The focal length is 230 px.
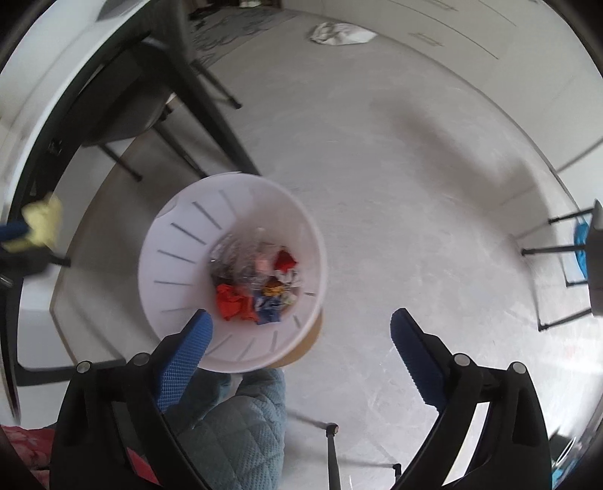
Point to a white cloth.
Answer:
(339, 34)

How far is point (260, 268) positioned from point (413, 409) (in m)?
0.820

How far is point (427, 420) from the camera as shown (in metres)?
0.653

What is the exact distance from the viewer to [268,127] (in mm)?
903

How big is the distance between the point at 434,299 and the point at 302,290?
0.564 metres

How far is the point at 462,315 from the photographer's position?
717mm

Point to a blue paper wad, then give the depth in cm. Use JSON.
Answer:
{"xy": [267, 305], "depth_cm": 45.2}

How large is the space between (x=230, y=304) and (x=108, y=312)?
3.049ft

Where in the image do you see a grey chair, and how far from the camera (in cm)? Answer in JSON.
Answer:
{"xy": [124, 109], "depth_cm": 39.7}

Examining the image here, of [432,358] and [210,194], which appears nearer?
[432,358]

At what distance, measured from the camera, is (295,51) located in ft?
3.288

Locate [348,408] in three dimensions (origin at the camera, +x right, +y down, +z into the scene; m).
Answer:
(0.175, 0.588, 0.698)

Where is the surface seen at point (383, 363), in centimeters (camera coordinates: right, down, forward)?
(29.1, 40.8, 71.7)

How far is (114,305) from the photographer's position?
2.701 feet

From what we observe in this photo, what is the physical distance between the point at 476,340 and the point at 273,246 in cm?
89.2

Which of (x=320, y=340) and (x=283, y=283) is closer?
(x=283, y=283)

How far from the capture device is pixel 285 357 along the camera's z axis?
1.619 ft

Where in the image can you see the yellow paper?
[45,222]

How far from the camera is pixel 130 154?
95.2 cm

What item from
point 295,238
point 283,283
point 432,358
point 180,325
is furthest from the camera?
point 283,283

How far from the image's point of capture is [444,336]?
0.712 meters
